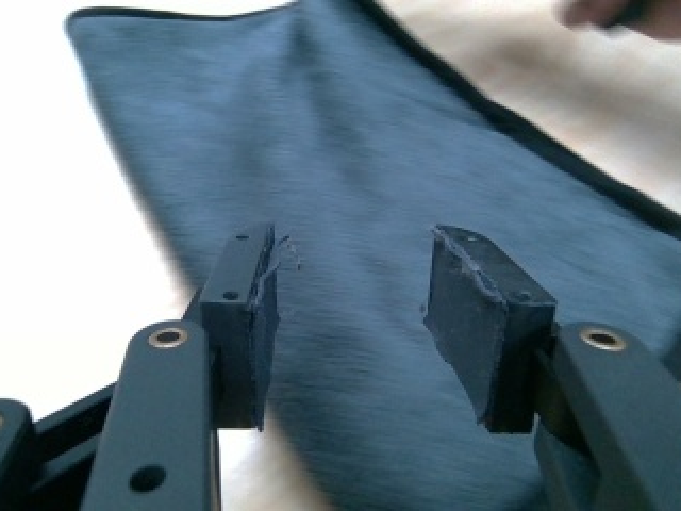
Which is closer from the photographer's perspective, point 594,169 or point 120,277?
point 120,277

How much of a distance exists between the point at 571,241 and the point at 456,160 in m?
0.065

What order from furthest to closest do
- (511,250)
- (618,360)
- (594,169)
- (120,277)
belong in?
(594,169) > (511,250) > (120,277) > (618,360)

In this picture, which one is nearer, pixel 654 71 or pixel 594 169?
pixel 594 169

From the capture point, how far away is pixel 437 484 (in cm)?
13.4

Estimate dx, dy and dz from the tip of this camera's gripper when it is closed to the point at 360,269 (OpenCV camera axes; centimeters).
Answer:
(0.5, -0.1, 6.6)

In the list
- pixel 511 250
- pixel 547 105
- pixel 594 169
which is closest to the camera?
pixel 511 250

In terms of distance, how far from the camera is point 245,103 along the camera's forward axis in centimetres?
23.4

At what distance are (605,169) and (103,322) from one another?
24.0 cm

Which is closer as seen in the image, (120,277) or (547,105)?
(120,277)

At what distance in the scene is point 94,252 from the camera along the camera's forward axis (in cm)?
17.0

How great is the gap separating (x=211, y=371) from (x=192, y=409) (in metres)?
0.013

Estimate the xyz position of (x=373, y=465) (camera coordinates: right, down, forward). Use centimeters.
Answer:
(0.9, 6.1, 13.5)

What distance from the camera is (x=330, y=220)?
7.63 inches

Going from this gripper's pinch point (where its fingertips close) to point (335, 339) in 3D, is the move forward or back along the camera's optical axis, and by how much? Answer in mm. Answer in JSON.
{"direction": "forward", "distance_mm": 45}

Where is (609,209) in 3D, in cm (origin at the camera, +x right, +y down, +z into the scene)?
(12.2, -2.1, 21.8)

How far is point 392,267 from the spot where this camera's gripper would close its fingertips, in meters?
0.071

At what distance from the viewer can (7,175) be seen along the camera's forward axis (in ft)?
0.621

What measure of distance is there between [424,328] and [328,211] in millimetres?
65

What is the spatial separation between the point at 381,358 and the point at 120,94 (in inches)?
7.32

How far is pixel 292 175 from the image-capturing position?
206 mm

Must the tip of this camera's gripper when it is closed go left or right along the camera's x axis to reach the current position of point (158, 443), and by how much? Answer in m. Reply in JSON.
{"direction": "left", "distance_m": 0.023}

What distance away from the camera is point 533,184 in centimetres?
22.7

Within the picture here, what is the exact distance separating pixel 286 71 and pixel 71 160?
0.398 feet

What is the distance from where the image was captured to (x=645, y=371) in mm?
66

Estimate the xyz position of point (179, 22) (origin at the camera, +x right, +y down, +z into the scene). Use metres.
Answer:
(-0.096, -0.140, 0.268)

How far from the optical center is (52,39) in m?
0.262
